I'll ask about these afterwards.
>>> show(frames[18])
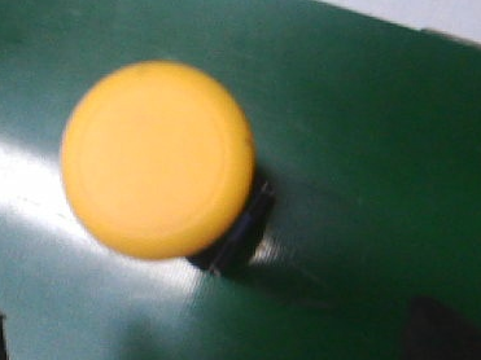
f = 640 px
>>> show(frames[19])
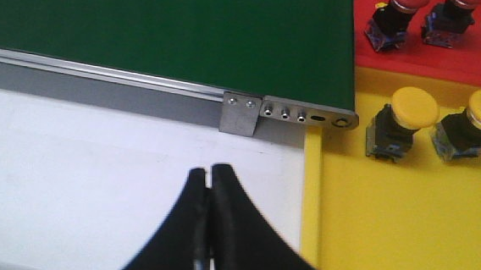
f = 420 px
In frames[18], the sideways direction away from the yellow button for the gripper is right.
